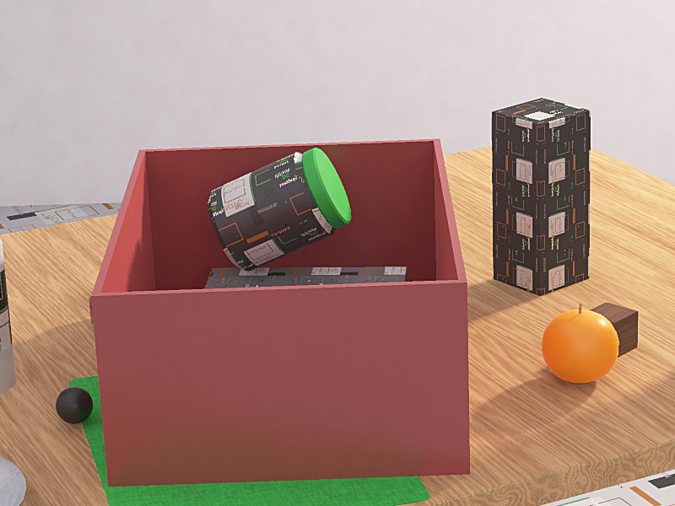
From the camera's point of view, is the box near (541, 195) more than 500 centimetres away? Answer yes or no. no
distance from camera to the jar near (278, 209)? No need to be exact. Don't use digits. one hundred seventy-six centimetres
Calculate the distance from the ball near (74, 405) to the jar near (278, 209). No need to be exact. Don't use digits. twenty-seven centimetres
